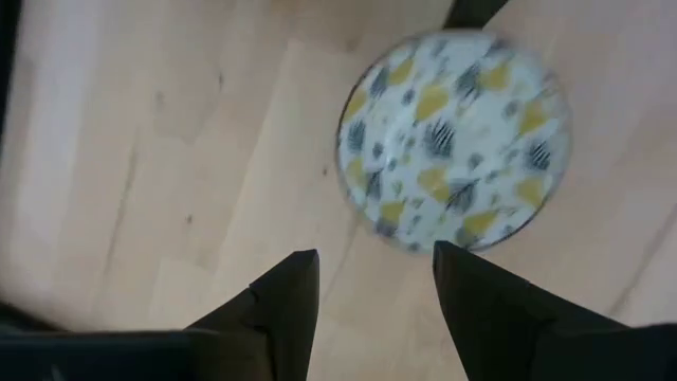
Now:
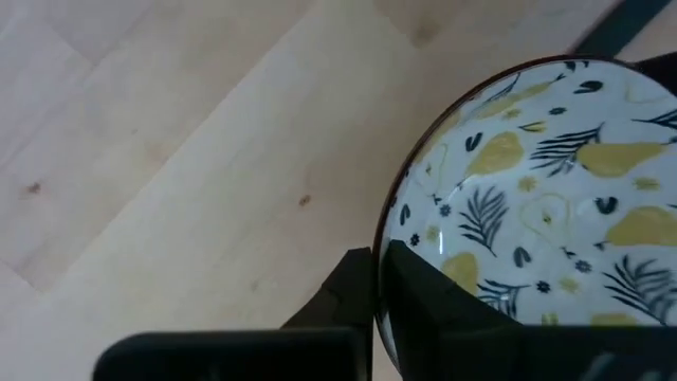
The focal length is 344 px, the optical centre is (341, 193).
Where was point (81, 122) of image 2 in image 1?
[196, 193]
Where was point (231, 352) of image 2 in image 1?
on the gripper
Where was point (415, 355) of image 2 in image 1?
on the gripper
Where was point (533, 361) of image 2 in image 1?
on the gripper
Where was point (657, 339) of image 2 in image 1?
on the gripper
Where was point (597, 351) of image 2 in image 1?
on the gripper
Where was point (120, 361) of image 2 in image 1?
on the gripper
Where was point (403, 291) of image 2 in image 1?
on the gripper
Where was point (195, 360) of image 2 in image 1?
on the gripper
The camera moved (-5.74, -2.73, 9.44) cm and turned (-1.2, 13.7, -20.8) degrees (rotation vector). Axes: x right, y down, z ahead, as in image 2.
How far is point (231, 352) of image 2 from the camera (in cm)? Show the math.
Same point in image 1: it moves with the camera, so can't triangulate
Depth ≈ 3.6 cm
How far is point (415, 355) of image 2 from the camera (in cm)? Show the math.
Same point in image 1: it moves with the camera, so can't triangulate
Depth ≈ 7.1 cm
